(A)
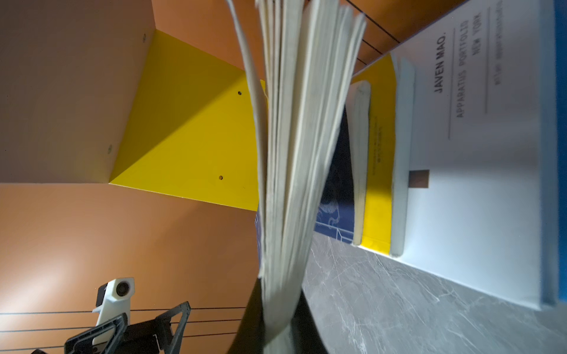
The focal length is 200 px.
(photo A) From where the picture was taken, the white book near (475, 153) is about 11.6 cm away.
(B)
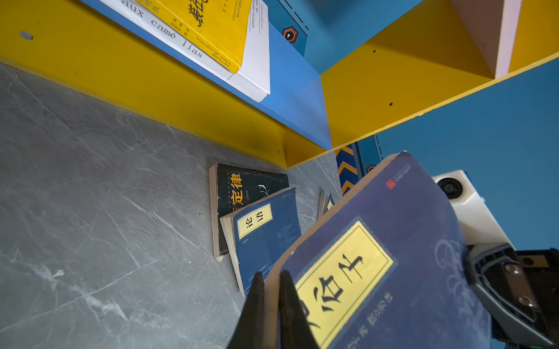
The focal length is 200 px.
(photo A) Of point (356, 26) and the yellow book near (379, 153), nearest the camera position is point (356, 26).
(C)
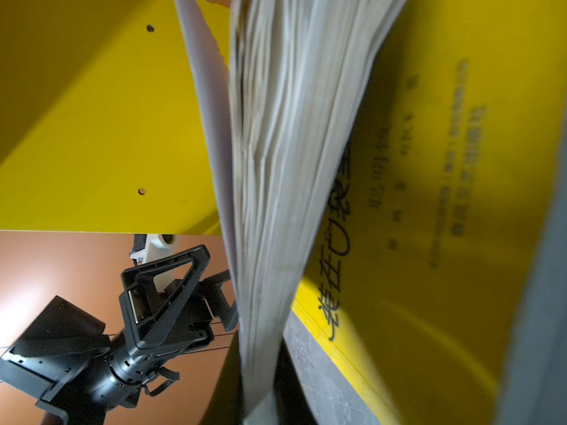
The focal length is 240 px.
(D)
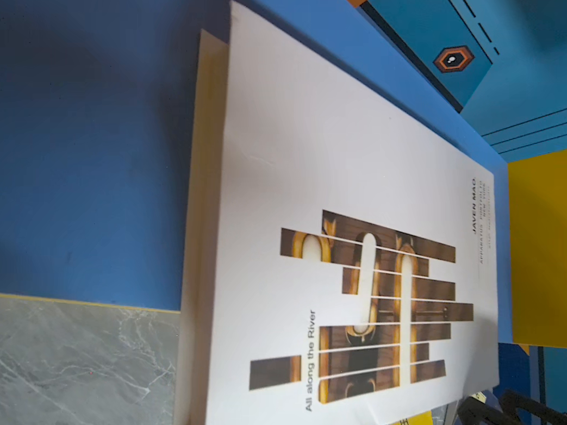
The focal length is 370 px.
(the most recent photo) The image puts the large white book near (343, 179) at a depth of 18.8 cm.
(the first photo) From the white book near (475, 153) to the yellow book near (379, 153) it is 5.5 cm.
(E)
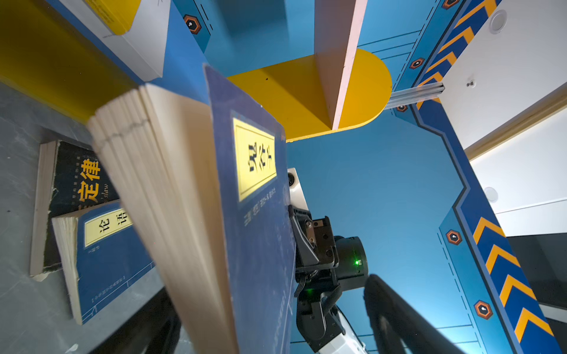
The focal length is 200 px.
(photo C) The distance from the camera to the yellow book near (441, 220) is 6.4 cm.
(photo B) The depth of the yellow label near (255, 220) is 36.5 cm.
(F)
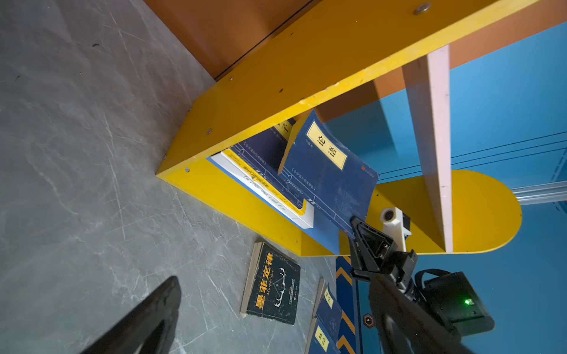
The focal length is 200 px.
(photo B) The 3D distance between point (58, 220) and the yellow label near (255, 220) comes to 25.4 cm.
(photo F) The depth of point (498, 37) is 39.6 cm.
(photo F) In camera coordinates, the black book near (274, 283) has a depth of 51.4 cm.
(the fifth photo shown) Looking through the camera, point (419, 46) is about 64.4 cm away.
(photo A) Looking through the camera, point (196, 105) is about 28.5 cm away.
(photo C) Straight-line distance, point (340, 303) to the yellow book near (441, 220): 5.1 cm.
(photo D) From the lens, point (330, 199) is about 18.0 cm away.
